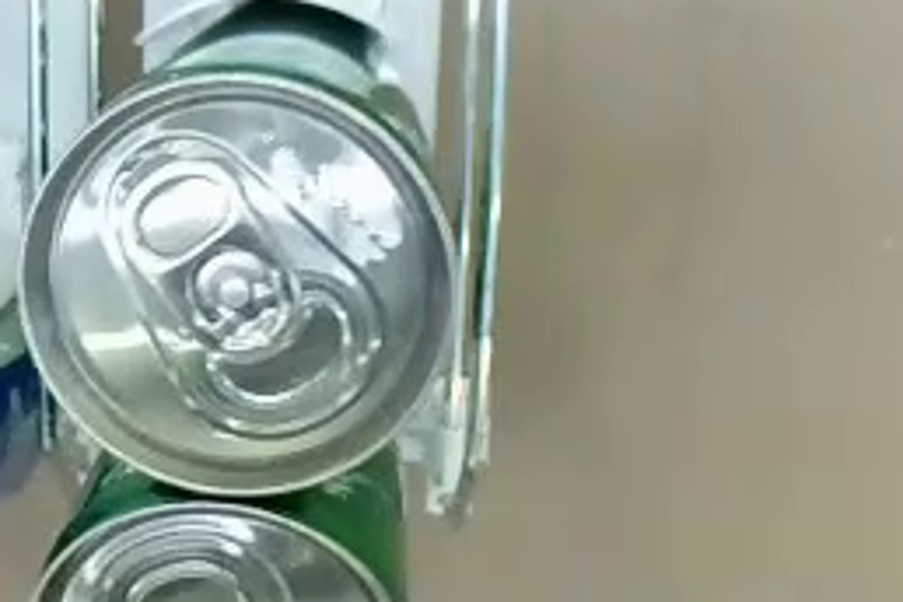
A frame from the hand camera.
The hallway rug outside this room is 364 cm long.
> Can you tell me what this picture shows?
It shows a close-up of the silver tops of two green drink cans, with thin metal rods beside them and a blurry beige-brown background.
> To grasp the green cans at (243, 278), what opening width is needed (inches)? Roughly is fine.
2
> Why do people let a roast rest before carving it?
Resting helps the meat hold on to its juices when it's cut.
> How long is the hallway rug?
364 cm
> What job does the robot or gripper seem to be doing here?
Probably handling drink cans
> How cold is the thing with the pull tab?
Can't tell from a photo.
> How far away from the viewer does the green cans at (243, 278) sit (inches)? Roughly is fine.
6
